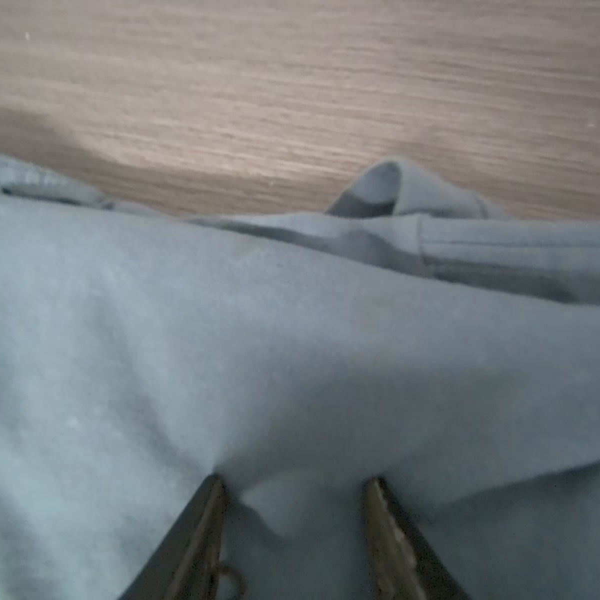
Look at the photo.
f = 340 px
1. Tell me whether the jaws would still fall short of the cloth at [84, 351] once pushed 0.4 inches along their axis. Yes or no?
yes
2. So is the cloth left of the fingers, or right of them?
left
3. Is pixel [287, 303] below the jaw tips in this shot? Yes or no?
no
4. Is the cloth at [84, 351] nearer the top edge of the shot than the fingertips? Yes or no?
yes
